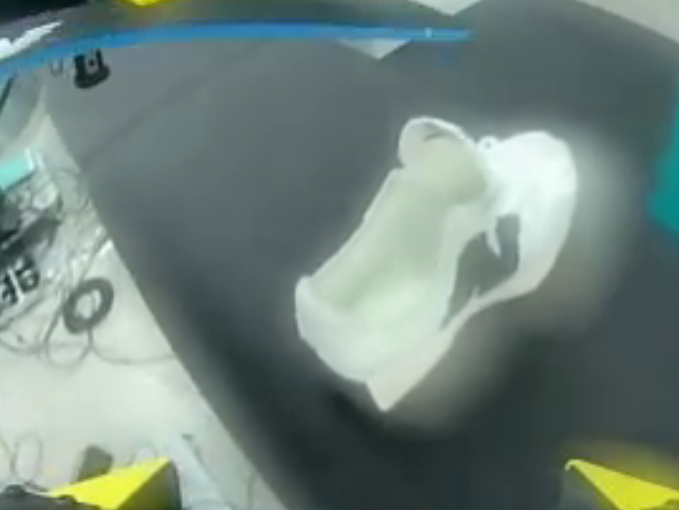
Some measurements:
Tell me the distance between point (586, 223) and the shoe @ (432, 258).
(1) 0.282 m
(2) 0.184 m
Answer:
(2)
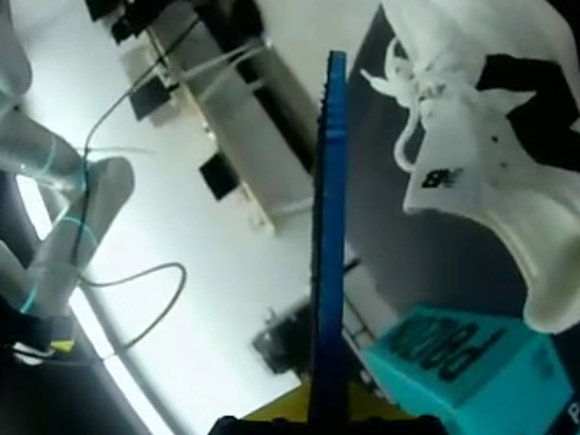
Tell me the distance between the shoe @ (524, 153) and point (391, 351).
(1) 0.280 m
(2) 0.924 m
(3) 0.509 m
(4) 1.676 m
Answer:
(3)
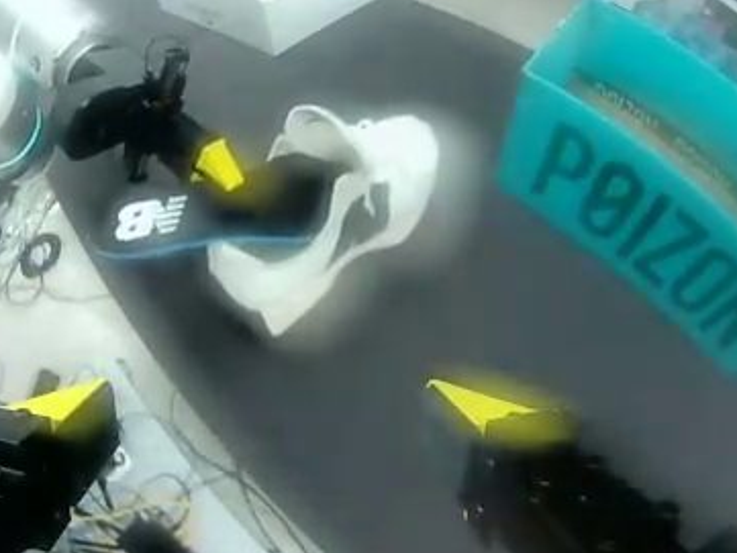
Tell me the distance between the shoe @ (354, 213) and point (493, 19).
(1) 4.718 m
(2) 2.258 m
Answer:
(2)
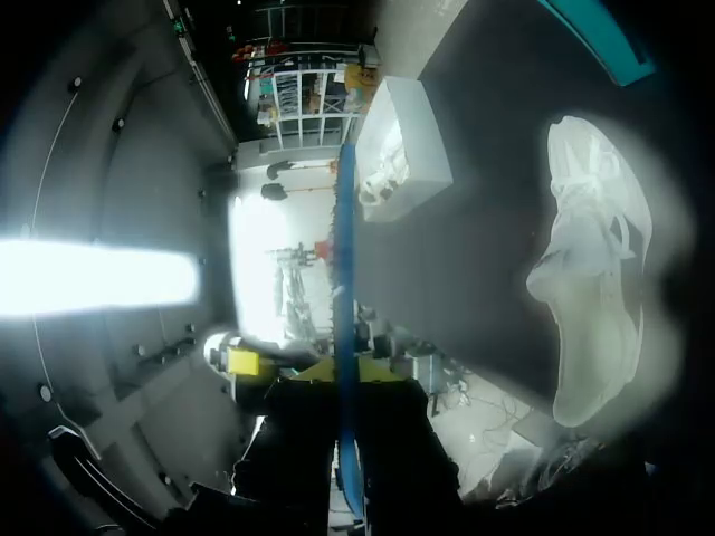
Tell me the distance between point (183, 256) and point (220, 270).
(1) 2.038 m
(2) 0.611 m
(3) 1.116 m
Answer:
(3)
